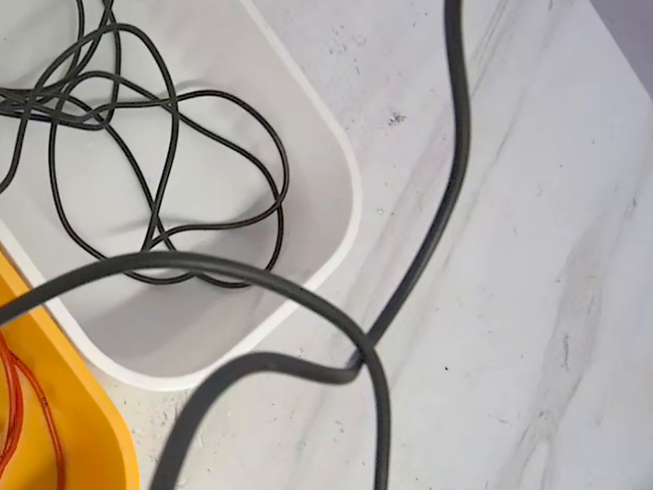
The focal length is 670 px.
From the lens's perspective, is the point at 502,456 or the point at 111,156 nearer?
the point at 111,156

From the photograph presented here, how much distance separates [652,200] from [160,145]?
0.345 m

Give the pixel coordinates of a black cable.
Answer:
(380, 425)

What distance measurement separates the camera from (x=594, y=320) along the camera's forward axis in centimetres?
48.7

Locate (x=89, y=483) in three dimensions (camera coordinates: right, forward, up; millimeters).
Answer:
(-105, 281, -101)

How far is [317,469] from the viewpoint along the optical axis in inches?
14.45

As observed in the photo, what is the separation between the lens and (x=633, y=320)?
503mm

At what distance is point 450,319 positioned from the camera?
433mm

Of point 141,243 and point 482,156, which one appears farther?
point 482,156

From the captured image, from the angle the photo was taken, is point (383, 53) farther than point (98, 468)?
Yes

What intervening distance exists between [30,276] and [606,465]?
1.208 ft

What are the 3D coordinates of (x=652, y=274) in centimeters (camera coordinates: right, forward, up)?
(19.8, 52.1, -2.1)

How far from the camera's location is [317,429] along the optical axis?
372 millimetres

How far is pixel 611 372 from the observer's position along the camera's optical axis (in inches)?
19.05

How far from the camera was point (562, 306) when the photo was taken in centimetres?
47.7

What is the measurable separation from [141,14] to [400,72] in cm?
17.0

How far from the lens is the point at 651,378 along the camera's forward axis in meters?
0.499

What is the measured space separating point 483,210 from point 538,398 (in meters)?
0.110
